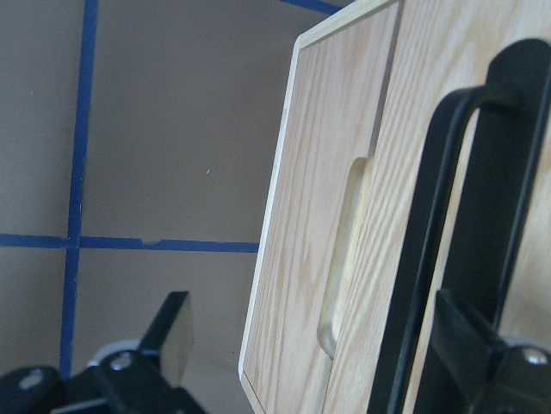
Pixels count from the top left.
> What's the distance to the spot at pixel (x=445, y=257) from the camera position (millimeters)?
156 mm from the camera.
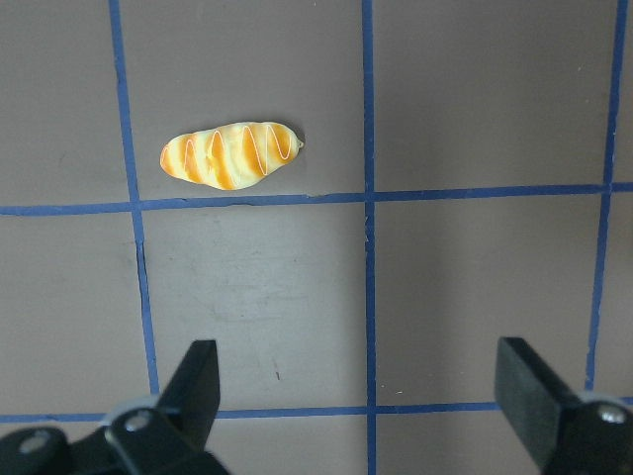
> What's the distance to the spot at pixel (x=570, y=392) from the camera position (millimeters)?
111 mm from the camera.
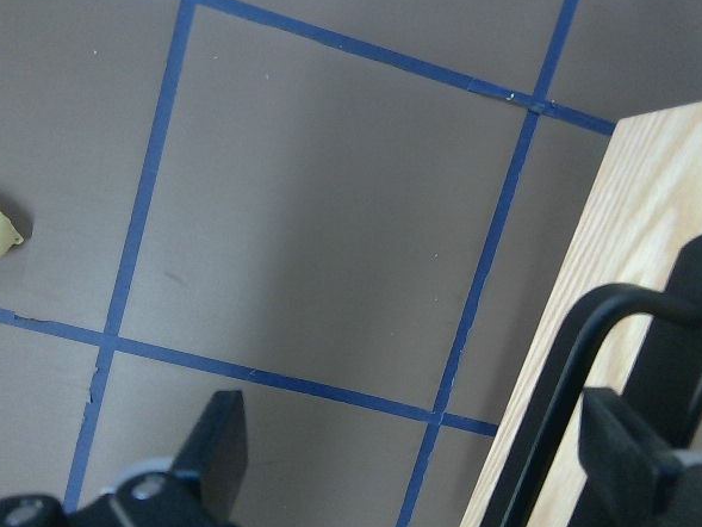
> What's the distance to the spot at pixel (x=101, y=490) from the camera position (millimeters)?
406 mm from the camera.
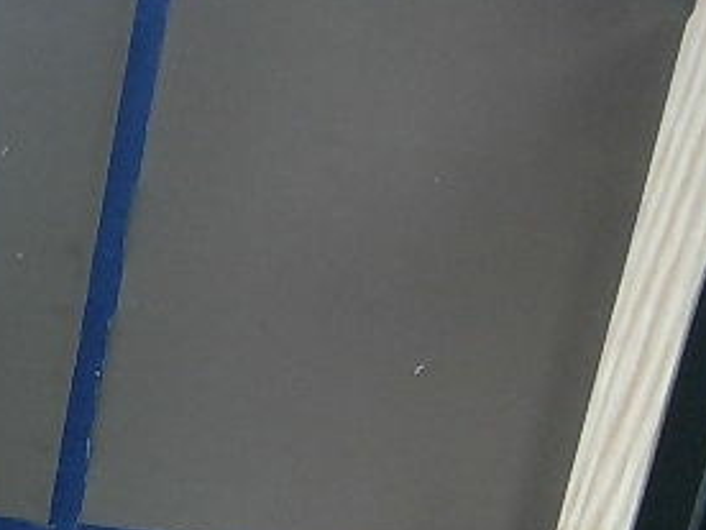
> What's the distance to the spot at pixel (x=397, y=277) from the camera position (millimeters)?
388 mm from the camera.
